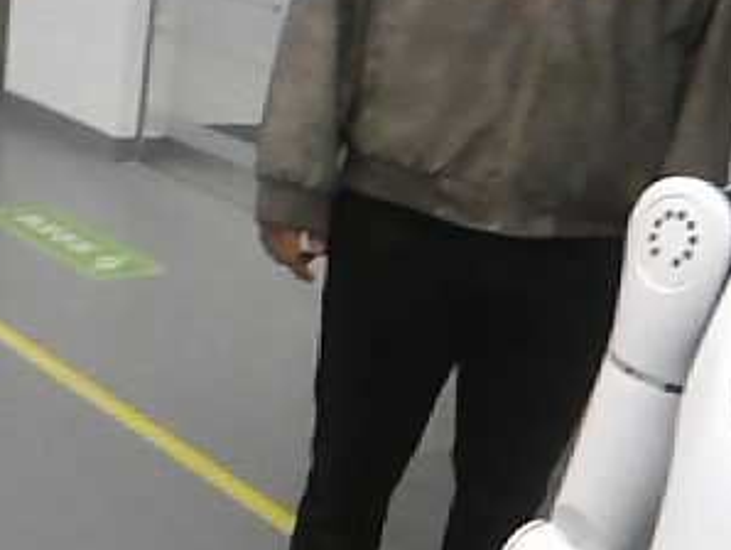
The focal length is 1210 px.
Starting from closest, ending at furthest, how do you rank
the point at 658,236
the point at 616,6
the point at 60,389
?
the point at 658,236 < the point at 616,6 < the point at 60,389

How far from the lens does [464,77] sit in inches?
60.11

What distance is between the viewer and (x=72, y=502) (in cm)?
267.2

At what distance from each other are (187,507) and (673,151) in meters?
1.55

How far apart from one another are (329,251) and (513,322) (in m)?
0.28

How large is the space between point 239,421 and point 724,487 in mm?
2559

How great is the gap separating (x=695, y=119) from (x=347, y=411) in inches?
25.69

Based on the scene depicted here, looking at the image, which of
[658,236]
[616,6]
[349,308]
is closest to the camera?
[658,236]

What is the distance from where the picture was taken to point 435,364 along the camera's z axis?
1751 millimetres

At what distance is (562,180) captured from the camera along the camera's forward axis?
1563 millimetres

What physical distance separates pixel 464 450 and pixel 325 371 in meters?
0.25

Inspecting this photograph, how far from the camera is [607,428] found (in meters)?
0.92

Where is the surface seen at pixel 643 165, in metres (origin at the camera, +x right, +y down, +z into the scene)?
(0.367, -0.144, 1.594)

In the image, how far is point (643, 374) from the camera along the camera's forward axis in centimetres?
89.3

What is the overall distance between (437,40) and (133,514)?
1512 mm

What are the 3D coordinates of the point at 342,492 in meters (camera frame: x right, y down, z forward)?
(-0.036, 0.339, 1.872)

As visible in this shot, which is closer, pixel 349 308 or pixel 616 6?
pixel 616 6

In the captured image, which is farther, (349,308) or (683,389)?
(349,308)

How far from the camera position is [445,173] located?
1558mm

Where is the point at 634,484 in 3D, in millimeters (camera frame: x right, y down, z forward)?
(207, 162, 918)

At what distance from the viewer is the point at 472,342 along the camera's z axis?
1743 mm

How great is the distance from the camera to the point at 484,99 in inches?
60.17
